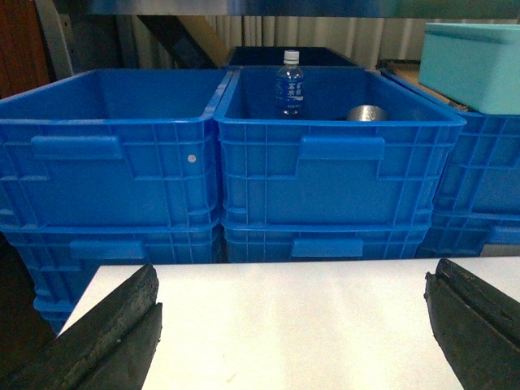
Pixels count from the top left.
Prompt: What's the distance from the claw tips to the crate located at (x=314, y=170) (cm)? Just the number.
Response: 34.4

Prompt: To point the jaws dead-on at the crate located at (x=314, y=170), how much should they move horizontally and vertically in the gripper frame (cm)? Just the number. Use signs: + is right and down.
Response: [5.6, 11.3]

